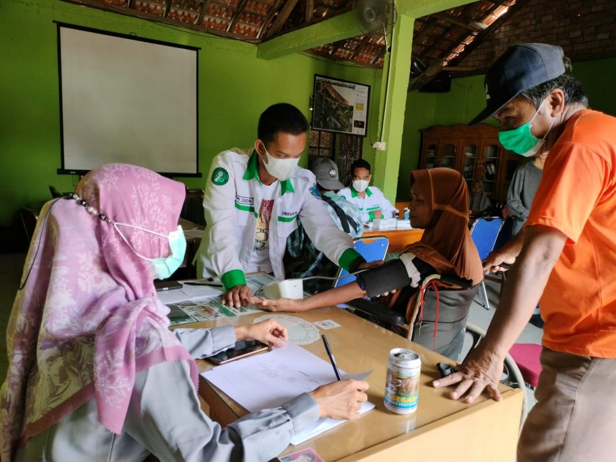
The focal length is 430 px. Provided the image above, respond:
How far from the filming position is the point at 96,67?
5559mm

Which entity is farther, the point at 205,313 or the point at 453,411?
the point at 205,313

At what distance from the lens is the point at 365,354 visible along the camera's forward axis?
119cm

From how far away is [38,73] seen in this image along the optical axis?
527cm

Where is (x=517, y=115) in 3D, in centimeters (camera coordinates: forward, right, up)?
(107, 53, 29)

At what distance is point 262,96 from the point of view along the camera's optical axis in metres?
7.06

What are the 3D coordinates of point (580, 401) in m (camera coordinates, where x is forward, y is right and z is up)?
(1.02, 0.65, -0.41)

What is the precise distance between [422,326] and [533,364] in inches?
18.7

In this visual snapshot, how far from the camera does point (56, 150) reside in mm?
5520

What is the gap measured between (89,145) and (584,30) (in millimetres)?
7310

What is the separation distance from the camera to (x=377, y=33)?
16.3 feet

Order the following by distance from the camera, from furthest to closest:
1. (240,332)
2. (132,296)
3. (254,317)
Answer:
(254,317), (240,332), (132,296)

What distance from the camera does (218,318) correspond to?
4.57ft

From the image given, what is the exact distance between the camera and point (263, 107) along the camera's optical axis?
710 cm

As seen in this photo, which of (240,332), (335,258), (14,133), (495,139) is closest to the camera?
(240,332)

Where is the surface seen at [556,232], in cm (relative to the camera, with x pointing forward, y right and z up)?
(90, 52, 0)

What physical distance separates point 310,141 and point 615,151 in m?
6.96

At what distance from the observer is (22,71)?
5.18m

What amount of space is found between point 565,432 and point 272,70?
22.7ft

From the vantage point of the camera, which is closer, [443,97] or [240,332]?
[240,332]

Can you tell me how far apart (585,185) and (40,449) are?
1178mm

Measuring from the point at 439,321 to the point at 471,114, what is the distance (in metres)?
7.19
